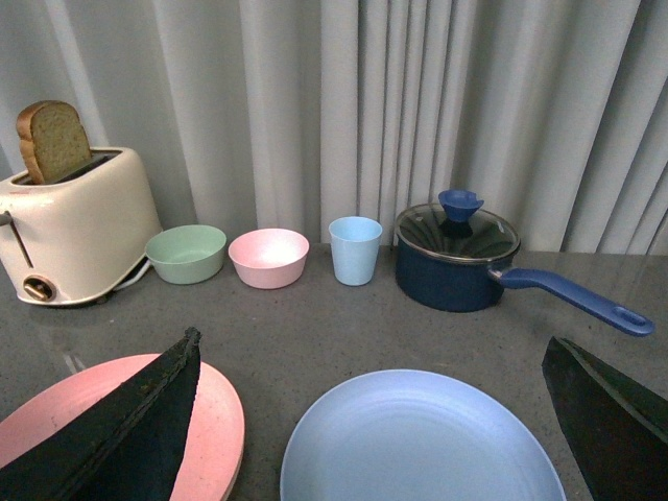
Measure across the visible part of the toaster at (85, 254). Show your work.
Physical size ≈ 15.5 cm
Opposite edges: (61, 180), (100, 297)
Size in the image = sqrt((100 - 61)^2 + (297 - 180)^2) = 123 px
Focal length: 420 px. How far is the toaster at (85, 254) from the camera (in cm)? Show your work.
Depth = focal length * physical size / size in the image = 420 * 15.5 / 123 = 52.9 cm
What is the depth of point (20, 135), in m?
0.50
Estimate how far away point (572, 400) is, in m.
0.09
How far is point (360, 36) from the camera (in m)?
0.54
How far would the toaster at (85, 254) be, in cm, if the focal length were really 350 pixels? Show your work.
Depth = focal length * physical size / size in the image = 350 * 15.5 / 123 = 44.1 cm
